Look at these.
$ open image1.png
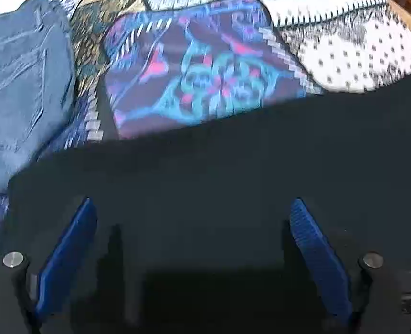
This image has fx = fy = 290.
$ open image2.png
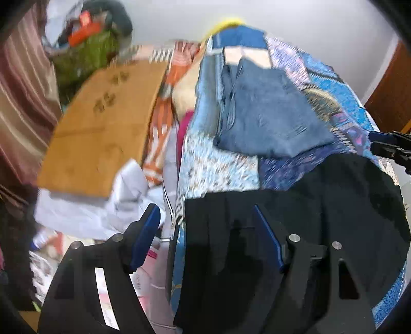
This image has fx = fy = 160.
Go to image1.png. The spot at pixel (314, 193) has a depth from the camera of 175 mm.
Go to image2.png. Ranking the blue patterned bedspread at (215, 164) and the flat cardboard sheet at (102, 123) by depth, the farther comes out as the flat cardboard sheet.
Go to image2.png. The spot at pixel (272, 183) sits 224 mm from the camera.
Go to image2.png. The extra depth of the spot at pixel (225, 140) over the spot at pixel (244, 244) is 94 mm.
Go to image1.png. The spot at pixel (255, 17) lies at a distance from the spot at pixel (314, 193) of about 220 mm.
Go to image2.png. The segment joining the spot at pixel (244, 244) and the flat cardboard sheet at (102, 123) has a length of 396 mm.
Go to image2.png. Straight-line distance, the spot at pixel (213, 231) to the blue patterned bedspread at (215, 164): 98 mm.
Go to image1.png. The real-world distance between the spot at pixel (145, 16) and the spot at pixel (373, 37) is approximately 290 mm.
